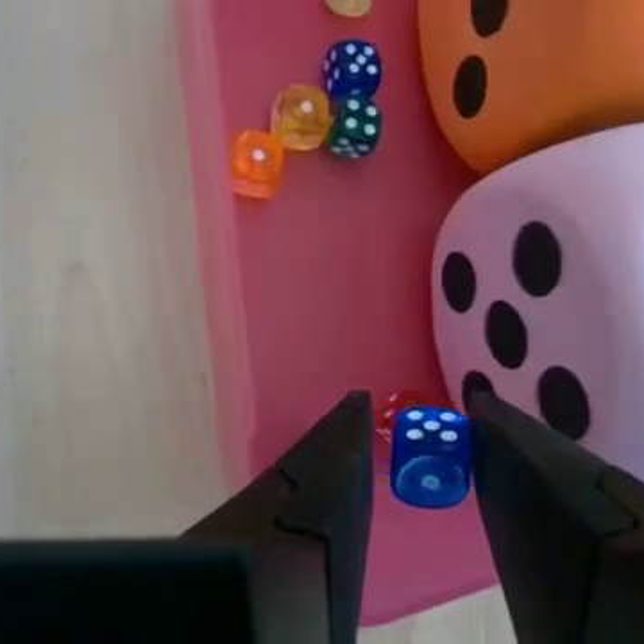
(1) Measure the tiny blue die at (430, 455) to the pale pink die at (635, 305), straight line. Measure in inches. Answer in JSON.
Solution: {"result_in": 2.1}
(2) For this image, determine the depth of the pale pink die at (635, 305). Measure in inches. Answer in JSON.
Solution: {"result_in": 4.6}
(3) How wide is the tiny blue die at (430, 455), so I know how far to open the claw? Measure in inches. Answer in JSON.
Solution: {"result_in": 0.5}
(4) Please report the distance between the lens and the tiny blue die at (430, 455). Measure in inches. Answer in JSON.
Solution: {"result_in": 3.9}
